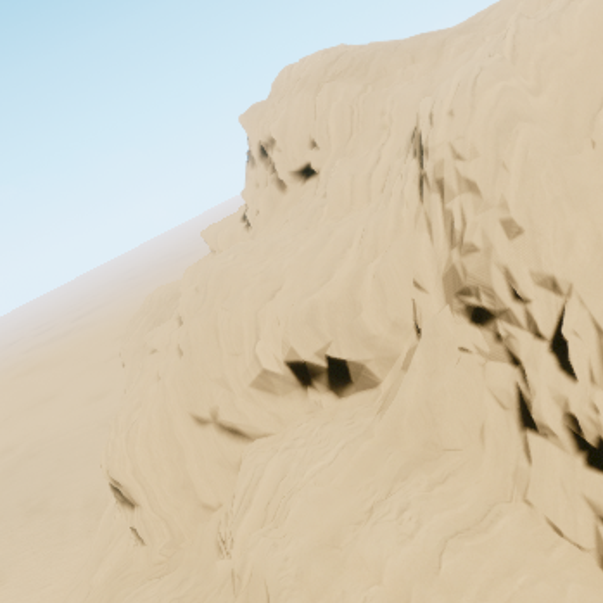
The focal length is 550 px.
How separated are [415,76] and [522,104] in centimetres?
983

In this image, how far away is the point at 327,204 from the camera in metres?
24.4

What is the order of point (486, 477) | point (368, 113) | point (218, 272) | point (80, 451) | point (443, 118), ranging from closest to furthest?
point (486, 477) < point (443, 118) < point (218, 272) < point (368, 113) < point (80, 451)

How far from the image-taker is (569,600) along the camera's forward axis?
13.1 metres

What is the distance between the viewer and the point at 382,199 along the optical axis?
69.6ft

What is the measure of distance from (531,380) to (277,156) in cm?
1926

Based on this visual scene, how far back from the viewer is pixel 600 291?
14.5 metres

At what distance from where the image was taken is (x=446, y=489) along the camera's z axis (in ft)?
53.9

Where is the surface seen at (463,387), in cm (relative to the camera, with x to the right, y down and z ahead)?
(512, 274, 1778)

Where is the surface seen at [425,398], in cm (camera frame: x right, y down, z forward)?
(389, 305, 1762)

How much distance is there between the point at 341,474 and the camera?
1759 cm

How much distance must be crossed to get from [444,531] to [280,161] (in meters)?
21.3

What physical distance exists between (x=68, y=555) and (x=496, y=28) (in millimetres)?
48430

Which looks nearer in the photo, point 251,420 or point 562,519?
point 562,519

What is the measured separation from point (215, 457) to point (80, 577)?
2530cm

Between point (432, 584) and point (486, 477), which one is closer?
point (432, 584)

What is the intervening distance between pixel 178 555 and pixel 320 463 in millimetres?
8922

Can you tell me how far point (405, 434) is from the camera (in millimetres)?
17872

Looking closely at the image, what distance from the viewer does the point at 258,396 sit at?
20.8m

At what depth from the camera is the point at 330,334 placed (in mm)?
19127

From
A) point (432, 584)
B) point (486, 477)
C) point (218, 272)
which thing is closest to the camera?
point (432, 584)

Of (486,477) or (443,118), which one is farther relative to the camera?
(443,118)

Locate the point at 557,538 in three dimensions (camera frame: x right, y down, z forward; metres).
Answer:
(6.65, 6.18, 14.77)
